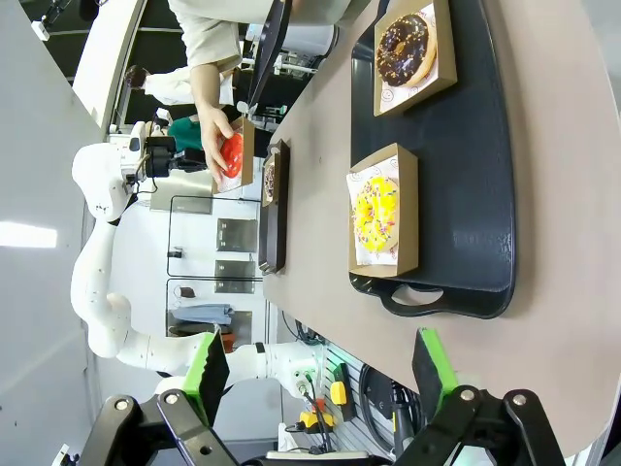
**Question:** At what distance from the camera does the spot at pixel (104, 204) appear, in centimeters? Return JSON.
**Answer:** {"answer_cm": 70}

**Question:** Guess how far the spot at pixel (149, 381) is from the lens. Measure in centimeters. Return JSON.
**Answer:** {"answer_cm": 393}

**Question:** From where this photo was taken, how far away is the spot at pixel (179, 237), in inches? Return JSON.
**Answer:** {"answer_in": 166}

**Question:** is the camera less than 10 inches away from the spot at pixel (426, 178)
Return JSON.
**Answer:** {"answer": false}

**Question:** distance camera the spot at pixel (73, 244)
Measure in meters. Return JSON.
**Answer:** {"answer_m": 3.29}

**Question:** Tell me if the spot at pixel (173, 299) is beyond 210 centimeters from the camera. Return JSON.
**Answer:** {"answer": true}

